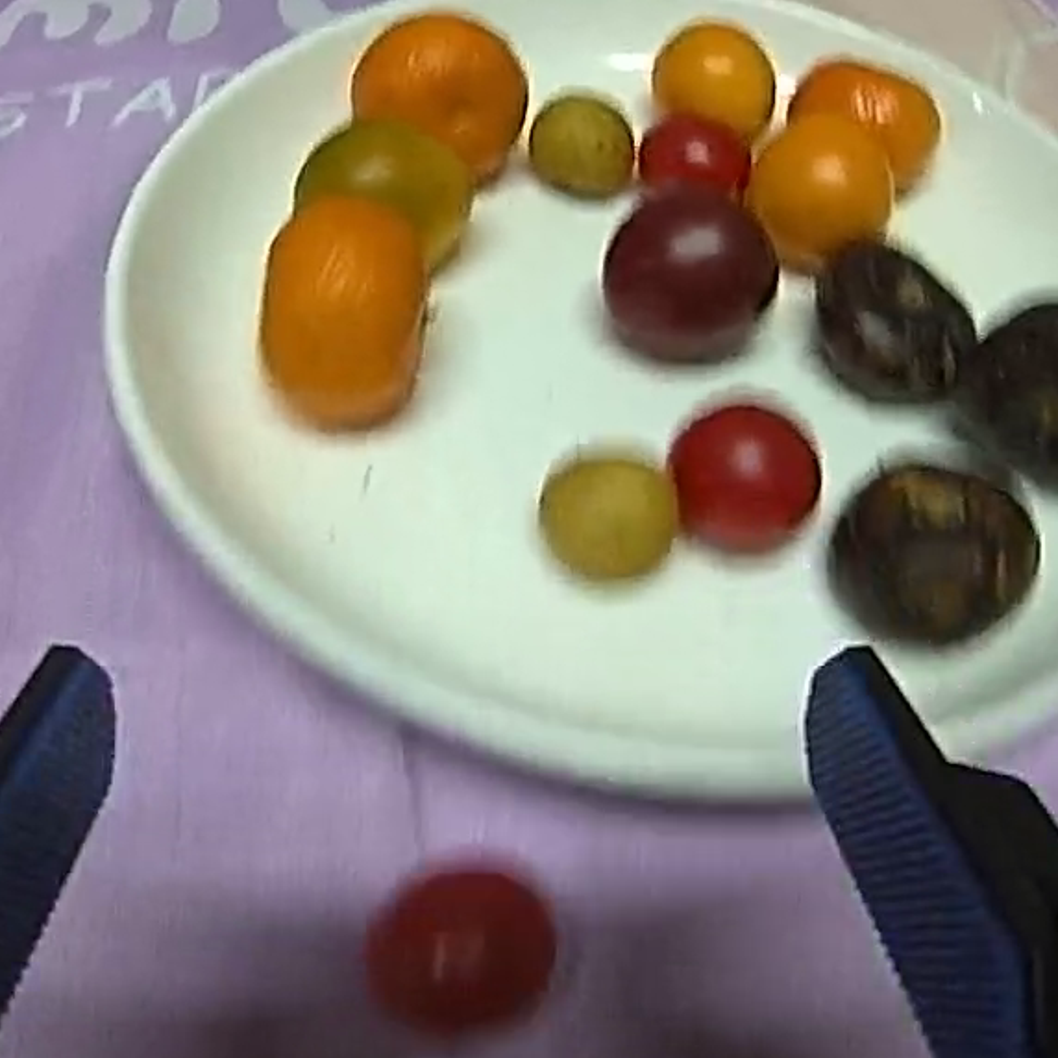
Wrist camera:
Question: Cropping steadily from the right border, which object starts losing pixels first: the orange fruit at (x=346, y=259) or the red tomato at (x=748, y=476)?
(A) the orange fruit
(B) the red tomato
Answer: B

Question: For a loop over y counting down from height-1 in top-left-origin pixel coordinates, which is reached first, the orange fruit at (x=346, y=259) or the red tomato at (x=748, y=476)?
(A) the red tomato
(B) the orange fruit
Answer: A

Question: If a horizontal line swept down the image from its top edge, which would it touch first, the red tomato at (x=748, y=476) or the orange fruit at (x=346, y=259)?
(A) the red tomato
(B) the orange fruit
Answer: B

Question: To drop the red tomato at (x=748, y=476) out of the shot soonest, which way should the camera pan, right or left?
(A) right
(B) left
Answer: B

